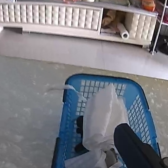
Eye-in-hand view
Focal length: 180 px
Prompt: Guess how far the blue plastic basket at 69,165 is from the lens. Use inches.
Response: Close to 12.5 inches.

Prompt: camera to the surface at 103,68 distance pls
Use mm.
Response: Depth: 1415 millimetres.

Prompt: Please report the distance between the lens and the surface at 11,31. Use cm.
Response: Roughly 170.7 centimetres from the viewpoint.

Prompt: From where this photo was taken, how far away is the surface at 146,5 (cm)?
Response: It's about 149.5 centimetres away.

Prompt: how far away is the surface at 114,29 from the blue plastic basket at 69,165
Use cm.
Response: approx 166.6 centimetres

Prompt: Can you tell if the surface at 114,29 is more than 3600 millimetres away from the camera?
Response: No.

